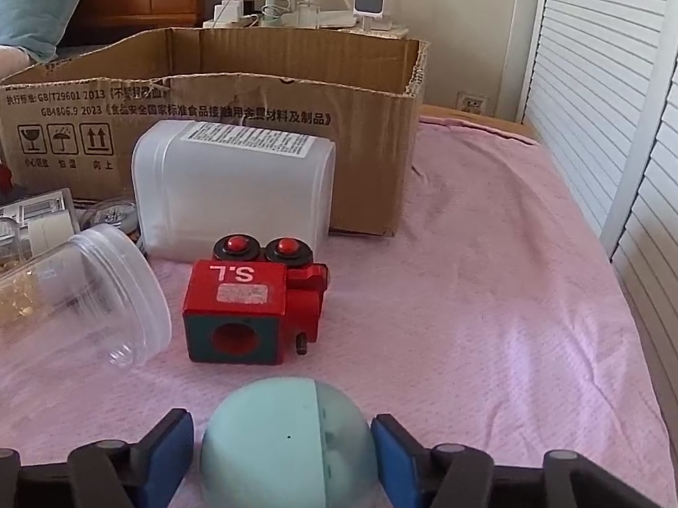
Operator: Would a gripper entering from the left border of the photo reach the white container at x=206, y=183 sooner than one entering from the right border?
A: yes
B: no
Robot: A: yes
Operator: Scrolling through this picture from its lower end, which of the red block toy or the teal ball do you come across first?
A: the red block toy
B: the teal ball
Robot: B: the teal ball
Operator: With pixel columns counted from the left edge, is the white container at x=206, y=183's column minus the centre column positive or negative?
A: negative
B: positive
Robot: A: negative
